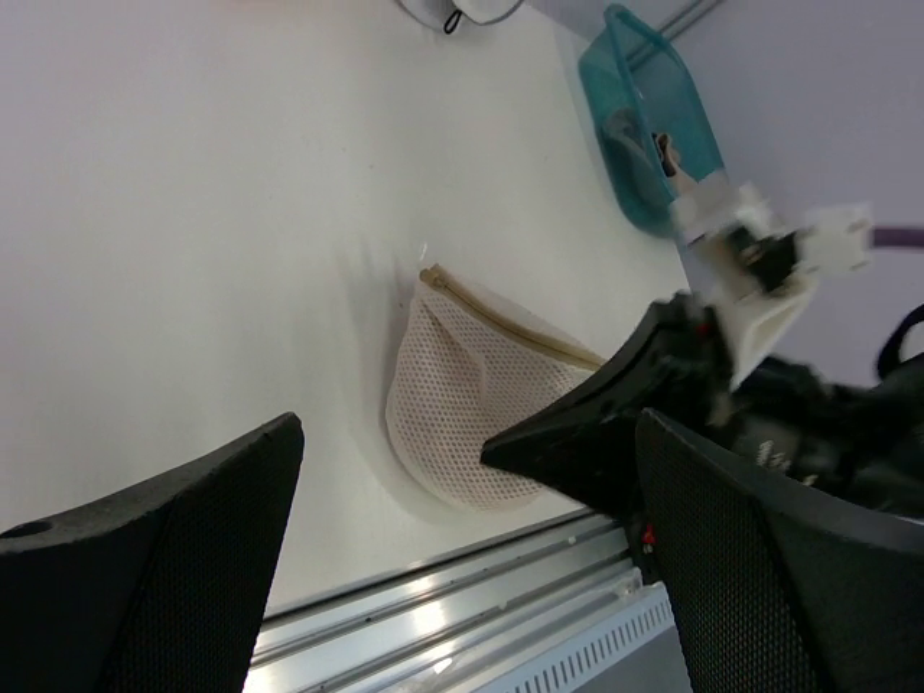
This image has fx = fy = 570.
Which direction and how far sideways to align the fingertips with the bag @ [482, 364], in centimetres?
1.2 centimetres to the right
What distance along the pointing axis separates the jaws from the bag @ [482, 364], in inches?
7.0 inches
